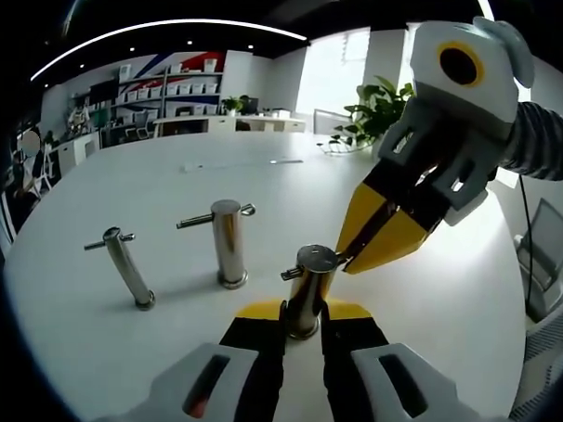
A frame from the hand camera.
Question: What's the camera depth reading for the point at (402, 238)?
Answer: 8.8cm

Question: What's the camera depth reading for the point at (443, 291)?
Answer: 13.9cm

Question: What's the camera depth reading for the point at (206, 264)?
Answer: 15.9cm

Question: What's the camera depth reading for the point at (275, 295)?
Answer: 14.0cm

Question: What's the camera depth reading for the point at (245, 225)?
Answer: 21.8cm

Question: What's the camera depth reading for the point at (295, 381)?
Answer: 8.1cm

Question: depth of the point at (146, 195)
Answer: 25.7cm

